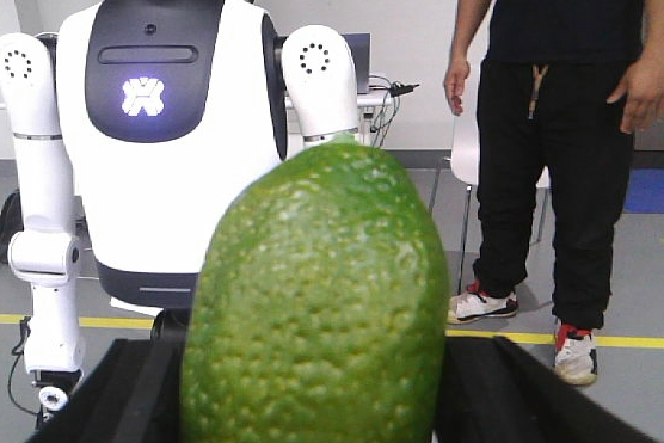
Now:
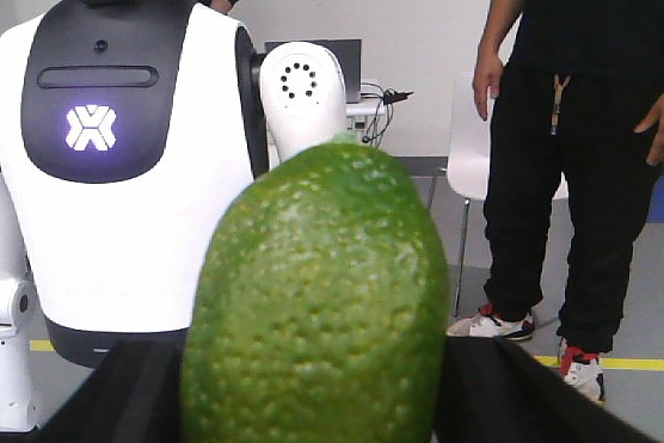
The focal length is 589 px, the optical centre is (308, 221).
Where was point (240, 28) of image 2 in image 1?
[265, 15]
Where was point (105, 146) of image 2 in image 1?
[155, 111]
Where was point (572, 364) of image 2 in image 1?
[566, 340]
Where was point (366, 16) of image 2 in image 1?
[373, 12]
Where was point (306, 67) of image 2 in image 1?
[320, 46]
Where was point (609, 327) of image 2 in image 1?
[599, 306]
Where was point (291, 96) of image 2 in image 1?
[309, 72]
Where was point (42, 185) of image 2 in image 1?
[100, 145]
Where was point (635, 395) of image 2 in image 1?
[626, 369]
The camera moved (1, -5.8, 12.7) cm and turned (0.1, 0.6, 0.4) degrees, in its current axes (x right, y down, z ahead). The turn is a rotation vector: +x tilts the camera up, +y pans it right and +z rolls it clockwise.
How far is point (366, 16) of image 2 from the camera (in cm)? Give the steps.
In image 1: (373, 12)
Lens distortion: small
With the camera's turn undone = (373, 12) rotated by (-0.1, -0.6, -0.4) degrees = (365, 13)
Disparity in y = 13 − 16 = -3 px, too small to triangulate
Depth by eye ≈ 330.4 cm
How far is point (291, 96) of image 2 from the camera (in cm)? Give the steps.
In image 1: (309, 72)
Lens distortion: small
With the camera's turn undone = (309, 72) rotated by (-0.1, -0.6, -0.4) degrees = (302, 73)
Disparity in y = 73 − 96 = -23 px
Pixels from centre = 73 − 221 = -148 px
Depth = (focal length × move down − pixels from centre × move ahead) / disparity = (589 × (-5.8) − (-148) × 12.7) / (-23) = (-3416.2 − (-1879.6)) / (-23) = -1536.6 / (-23) = 66.8 cm
